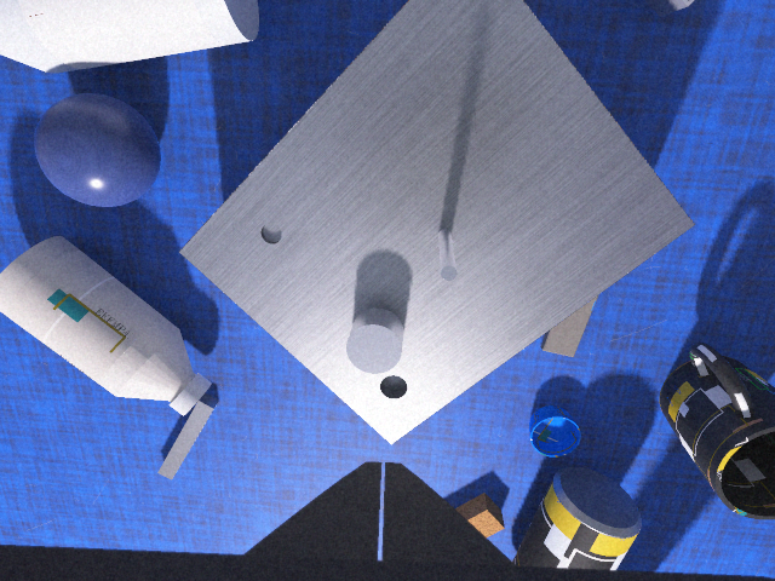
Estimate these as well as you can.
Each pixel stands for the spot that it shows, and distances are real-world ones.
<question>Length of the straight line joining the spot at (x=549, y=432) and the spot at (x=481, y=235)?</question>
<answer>201 mm</answer>
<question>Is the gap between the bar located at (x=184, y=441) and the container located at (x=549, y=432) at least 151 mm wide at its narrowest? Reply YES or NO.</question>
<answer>YES</answer>
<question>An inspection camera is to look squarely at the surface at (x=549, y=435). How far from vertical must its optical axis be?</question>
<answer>0 degrees</answer>
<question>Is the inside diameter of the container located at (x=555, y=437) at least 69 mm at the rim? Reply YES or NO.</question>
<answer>NO</answer>
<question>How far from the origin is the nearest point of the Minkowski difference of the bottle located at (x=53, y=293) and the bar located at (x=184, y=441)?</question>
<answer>12 mm</answer>
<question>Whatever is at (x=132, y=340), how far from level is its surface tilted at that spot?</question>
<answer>50 degrees</answer>
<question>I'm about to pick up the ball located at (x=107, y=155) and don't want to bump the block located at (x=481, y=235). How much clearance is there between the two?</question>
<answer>45 mm</answer>
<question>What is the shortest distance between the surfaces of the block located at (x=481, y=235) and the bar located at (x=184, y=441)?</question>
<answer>121 mm</answer>
